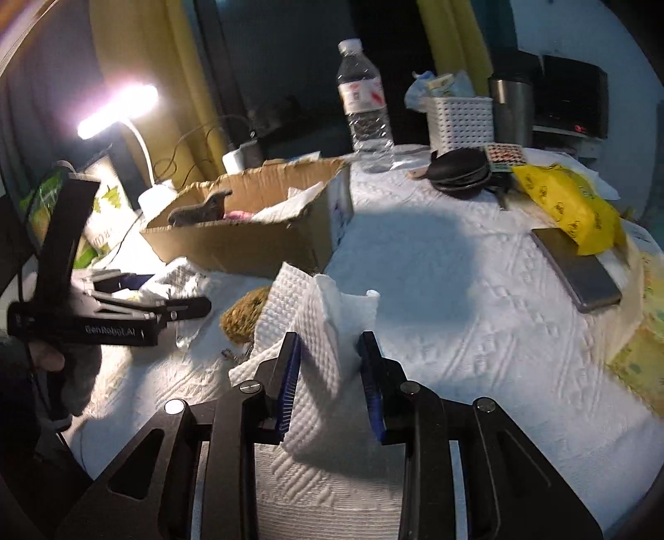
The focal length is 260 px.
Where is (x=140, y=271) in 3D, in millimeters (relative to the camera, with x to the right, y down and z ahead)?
(-296, 0, 323)

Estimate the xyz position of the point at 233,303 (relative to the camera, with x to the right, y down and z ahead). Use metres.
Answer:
(-0.086, 0.029, 0.223)

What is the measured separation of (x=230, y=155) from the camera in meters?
0.42

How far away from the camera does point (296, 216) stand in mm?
173

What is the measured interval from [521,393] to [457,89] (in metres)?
0.41

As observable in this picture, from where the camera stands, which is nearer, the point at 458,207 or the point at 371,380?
the point at 371,380

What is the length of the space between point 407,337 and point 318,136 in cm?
86.1

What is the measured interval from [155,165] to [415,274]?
0.70 metres

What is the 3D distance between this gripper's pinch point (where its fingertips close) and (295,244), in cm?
8.5

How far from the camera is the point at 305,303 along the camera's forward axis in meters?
0.12

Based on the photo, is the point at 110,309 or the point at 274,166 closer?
the point at 110,309

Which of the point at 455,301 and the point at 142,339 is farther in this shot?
the point at 455,301

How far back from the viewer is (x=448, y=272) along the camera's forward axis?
189mm

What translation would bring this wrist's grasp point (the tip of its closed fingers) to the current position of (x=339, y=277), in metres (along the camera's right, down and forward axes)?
(0.008, -0.031, 0.087)

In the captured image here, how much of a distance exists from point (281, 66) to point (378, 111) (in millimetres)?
599

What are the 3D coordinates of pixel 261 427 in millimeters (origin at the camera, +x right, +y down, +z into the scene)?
(-20, 46, 64)

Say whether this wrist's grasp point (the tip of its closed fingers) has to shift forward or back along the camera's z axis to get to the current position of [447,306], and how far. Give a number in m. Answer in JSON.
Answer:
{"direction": "forward", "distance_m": 0.036}

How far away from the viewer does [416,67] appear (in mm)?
667

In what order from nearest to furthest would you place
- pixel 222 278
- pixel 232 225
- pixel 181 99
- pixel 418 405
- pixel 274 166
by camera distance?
pixel 418 405, pixel 232 225, pixel 222 278, pixel 274 166, pixel 181 99

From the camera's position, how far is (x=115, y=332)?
0.12m

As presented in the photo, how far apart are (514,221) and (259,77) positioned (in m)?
0.85

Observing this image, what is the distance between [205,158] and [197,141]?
60 mm

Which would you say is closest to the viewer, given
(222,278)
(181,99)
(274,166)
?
(222,278)

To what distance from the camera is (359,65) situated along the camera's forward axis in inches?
11.11

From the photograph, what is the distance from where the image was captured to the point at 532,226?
20.0cm

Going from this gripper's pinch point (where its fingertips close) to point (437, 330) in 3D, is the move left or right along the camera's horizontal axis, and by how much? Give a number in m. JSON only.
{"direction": "right", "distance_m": 0.070}

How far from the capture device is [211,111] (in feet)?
1.78
